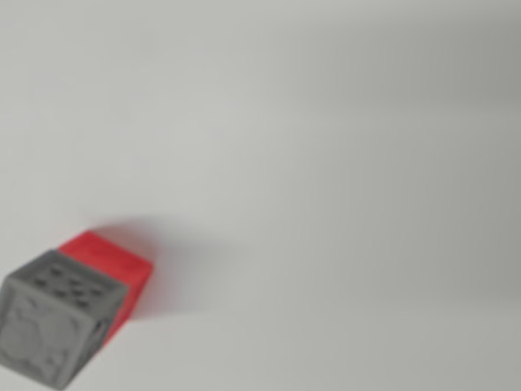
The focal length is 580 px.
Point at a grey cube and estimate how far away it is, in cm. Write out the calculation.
Position in the image: (55, 307)
Edge pixels: (23, 373), (77, 262)
Apparent size = √((77 - 23)² + (373 - 262)²) = 123 px
True size ≈ 7.4 cm
Depth = focal length · true size / apparent size = 580 · 7.4 / 123 = 34.9 cm
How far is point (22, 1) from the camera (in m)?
0.385
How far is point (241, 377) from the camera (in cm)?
46.2
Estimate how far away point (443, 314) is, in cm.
44.2
